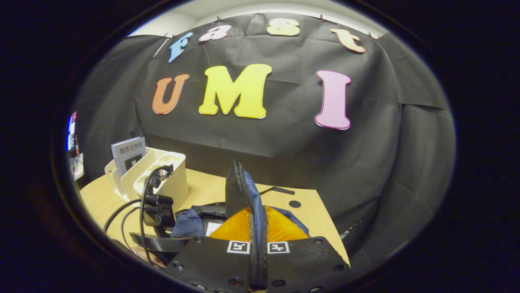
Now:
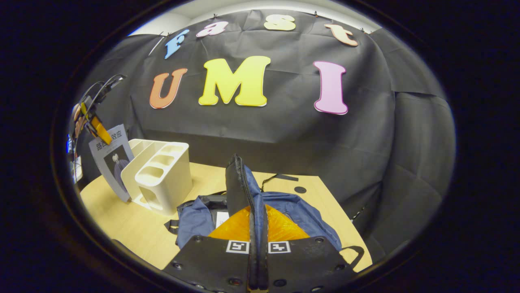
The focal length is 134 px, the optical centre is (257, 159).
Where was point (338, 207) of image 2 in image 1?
[330, 223]
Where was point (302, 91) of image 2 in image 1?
[303, 103]
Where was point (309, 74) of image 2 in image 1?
[312, 85]
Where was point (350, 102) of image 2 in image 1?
[353, 116]
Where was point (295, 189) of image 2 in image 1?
[289, 203]
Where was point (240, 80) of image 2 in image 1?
[240, 90]
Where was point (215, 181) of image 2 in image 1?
[210, 191]
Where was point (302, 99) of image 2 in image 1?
[303, 112]
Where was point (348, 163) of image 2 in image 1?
[347, 178]
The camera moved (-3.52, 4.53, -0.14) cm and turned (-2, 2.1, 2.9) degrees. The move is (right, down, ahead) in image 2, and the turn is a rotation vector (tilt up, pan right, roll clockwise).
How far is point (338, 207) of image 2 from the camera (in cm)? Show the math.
Match in image 1: (330, 223)
Lens distortion: too large to triangulate
Depth ≈ 42.5 cm
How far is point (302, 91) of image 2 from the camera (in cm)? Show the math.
Match in image 1: (303, 103)
Lens distortion: too large to triangulate
Depth ≈ 49.5 cm
